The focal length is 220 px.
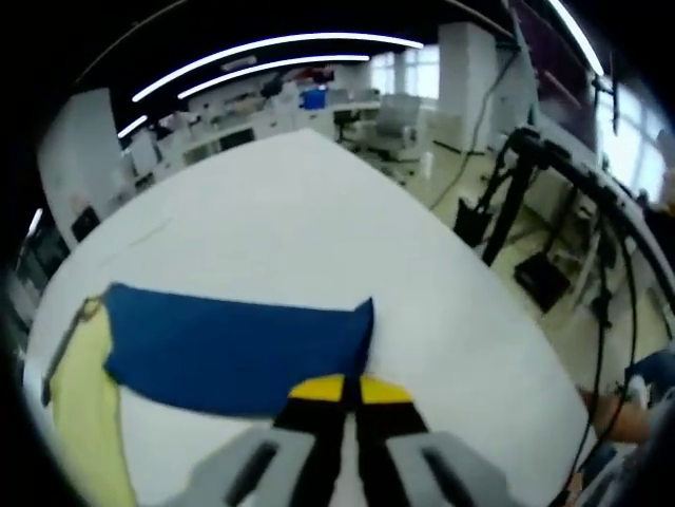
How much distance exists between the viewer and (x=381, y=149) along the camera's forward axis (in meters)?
1.917

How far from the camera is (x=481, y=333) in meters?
0.152

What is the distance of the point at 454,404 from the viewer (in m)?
0.120

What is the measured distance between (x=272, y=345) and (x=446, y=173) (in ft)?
8.844

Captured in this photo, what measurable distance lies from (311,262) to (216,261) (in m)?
0.123

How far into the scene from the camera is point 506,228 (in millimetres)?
387

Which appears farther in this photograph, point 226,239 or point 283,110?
point 283,110

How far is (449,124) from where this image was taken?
2563 mm

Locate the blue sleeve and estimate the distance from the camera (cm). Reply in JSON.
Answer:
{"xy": [237, 351], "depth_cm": 14.9}

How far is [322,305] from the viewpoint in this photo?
18.4 cm

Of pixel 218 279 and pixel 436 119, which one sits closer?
pixel 218 279

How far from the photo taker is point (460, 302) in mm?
174

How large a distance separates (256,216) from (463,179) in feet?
8.389

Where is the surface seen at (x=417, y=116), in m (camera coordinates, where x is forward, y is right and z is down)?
(1.697, 0.691, -1.526)

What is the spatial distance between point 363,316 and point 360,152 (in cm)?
279.3

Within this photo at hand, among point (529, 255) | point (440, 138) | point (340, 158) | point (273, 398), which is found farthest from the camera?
point (440, 138)

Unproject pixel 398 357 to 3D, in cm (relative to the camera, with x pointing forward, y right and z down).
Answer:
(14.9, 3.7, 6.1)

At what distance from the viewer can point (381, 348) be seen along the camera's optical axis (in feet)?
0.510
